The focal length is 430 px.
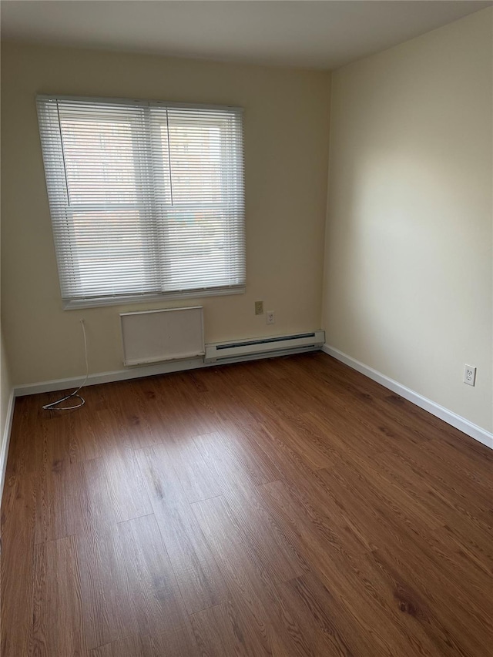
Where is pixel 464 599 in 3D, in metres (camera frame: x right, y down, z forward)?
(0.80, 0.99, 1.58)

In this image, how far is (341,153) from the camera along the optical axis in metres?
3.55

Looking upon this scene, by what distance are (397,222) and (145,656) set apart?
281 cm

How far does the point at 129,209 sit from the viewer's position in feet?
10.5

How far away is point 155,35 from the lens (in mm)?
2613

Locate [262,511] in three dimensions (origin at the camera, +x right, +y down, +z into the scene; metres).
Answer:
(0.07, 0.86, 2.04)

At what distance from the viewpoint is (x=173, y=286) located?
11.4 feet

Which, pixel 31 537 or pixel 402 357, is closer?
pixel 31 537

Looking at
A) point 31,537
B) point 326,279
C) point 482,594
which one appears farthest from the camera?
point 326,279

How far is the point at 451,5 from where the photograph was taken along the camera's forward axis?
218cm

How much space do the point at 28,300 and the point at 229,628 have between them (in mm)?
2537

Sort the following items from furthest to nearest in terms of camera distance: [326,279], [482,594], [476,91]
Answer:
[326,279]
[476,91]
[482,594]

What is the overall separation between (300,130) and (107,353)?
2398 millimetres

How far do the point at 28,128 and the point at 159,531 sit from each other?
2627mm

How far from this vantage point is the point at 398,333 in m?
3.17

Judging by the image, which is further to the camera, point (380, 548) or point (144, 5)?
point (144, 5)

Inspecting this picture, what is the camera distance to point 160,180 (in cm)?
324

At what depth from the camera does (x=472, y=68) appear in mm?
2348

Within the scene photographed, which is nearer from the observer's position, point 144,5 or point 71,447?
point 144,5

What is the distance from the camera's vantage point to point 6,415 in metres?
2.71

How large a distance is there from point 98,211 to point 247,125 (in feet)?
4.40

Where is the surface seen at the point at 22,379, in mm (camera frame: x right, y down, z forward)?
(-1671, 380, 3225)

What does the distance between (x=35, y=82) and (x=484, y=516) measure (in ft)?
11.7
